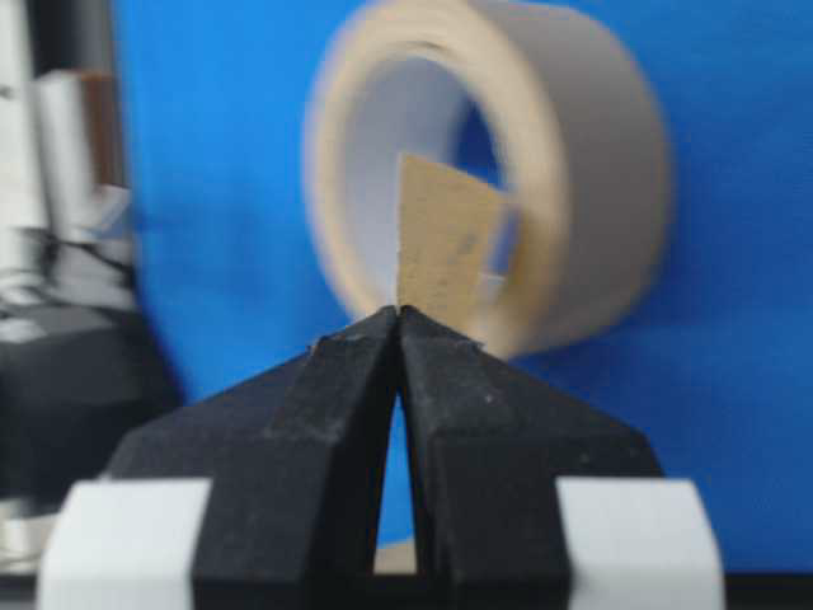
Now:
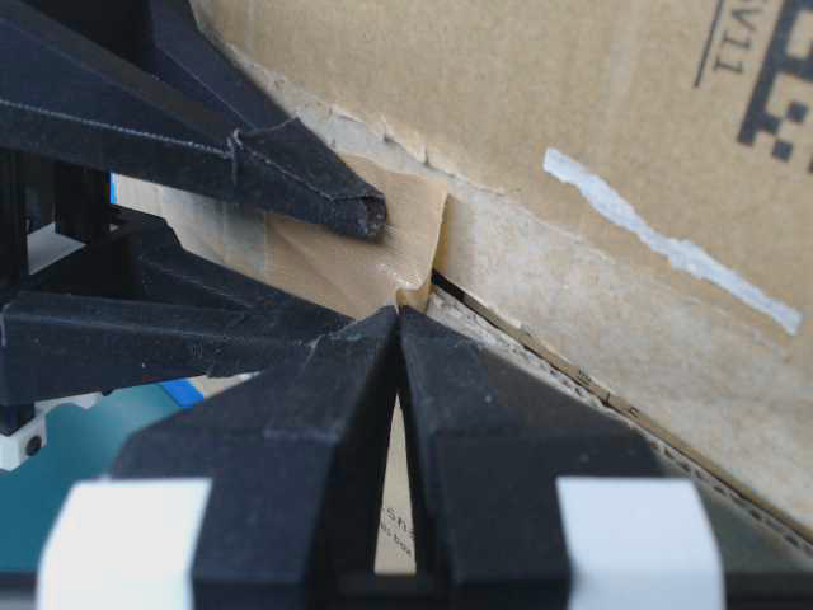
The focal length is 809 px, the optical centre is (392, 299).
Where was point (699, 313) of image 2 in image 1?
out of view
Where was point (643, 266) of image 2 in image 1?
out of view
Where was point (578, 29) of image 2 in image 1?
out of view
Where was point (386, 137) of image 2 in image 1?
out of view
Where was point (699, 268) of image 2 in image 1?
out of view
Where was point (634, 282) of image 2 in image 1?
out of view
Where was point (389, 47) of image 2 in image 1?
out of view
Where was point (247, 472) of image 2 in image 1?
on the gripper
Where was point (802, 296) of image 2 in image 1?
out of view
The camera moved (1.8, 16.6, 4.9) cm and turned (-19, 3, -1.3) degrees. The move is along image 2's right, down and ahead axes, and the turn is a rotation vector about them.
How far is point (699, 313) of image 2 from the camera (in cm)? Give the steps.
Same point in image 1: out of view, so can't triangulate
Estimated depth ≈ 11.1 cm
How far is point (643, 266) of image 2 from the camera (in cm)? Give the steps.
Same point in image 1: out of view, so can't triangulate
Estimated depth ≈ 11.6 cm
